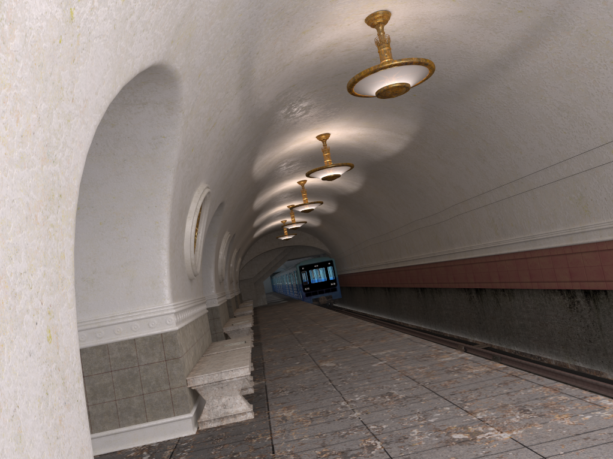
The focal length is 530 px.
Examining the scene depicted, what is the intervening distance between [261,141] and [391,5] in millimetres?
3662

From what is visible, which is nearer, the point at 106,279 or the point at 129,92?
the point at 129,92

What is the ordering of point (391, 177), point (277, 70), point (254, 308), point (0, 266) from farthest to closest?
1. point (254, 308)
2. point (391, 177)
3. point (277, 70)
4. point (0, 266)

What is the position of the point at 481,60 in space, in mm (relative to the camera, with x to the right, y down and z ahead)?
(2299, -2228, 6993)

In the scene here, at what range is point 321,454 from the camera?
3.74 m

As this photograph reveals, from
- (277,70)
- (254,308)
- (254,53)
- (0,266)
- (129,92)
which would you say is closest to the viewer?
(0,266)

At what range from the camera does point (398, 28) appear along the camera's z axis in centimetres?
647

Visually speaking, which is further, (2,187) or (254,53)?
(254,53)

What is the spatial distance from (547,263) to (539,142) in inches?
84.7

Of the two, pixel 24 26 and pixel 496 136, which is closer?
pixel 24 26

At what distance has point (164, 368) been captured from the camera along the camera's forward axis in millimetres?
4992

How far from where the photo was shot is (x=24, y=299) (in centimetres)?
184

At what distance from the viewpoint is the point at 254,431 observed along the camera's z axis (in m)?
4.66

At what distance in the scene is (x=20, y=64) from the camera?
179 centimetres

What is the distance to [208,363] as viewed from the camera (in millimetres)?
5839

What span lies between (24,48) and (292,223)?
18125mm

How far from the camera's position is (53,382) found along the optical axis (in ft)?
6.56

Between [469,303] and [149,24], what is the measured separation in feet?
36.3

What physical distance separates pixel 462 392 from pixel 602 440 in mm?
1611

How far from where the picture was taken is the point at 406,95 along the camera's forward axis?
8.68 metres

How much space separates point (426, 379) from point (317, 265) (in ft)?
78.0

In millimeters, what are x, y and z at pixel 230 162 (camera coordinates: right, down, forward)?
(-1147, -1020, 8043)

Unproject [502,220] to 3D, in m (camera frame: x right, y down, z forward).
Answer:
(3.66, -0.16, 9.94)
